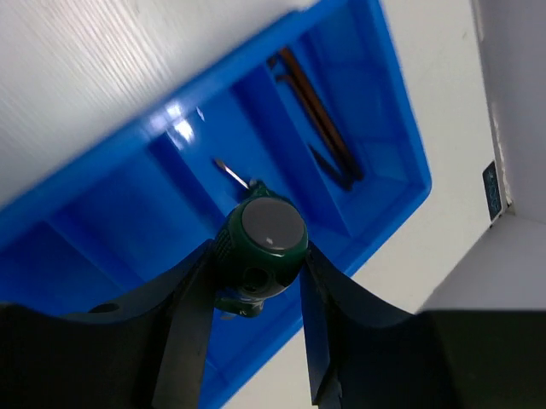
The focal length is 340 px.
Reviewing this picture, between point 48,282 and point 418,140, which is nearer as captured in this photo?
point 48,282

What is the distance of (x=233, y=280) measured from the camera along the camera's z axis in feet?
0.32

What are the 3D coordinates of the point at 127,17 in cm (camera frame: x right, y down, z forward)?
(-10.0, -13.2, 22.7)

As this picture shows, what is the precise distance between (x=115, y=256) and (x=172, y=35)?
17.4cm

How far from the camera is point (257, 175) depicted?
30.8cm

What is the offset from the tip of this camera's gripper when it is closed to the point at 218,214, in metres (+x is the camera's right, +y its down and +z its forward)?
(-0.038, -0.013, 0.126)

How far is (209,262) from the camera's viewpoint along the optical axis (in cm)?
11.9

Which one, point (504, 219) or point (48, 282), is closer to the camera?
point (48, 282)

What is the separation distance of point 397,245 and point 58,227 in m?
0.39

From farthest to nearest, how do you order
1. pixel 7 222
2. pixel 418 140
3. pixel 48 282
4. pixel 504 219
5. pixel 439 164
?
pixel 504 219 → pixel 439 164 → pixel 418 140 → pixel 48 282 → pixel 7 222

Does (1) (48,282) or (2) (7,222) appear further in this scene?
(1) (48,282)

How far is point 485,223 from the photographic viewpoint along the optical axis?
22.03 inches

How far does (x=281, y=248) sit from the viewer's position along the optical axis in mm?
114

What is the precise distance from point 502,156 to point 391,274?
30.0 cm

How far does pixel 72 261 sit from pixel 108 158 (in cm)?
12.1

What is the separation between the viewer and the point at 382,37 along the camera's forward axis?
9.54 inches

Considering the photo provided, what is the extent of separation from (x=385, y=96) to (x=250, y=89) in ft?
0.36

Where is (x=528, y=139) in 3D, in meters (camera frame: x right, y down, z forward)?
(0.392, -0.108, 0.508)

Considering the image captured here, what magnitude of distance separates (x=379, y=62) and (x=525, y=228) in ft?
1.75

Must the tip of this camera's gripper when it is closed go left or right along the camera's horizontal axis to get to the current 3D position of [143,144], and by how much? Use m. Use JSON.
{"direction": "left", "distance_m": 0.062}

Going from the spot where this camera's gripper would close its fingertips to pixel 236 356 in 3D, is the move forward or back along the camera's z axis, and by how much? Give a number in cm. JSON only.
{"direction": "back", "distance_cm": 6.3}

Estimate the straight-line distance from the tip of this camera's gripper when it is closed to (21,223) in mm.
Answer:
116

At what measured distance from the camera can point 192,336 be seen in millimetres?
44

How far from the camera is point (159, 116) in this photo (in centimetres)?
17.6

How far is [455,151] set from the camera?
461 millimetres

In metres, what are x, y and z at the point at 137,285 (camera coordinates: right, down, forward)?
(-0.111, 0.062, 0.274)

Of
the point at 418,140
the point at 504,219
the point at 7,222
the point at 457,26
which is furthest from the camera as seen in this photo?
the point at 504,219
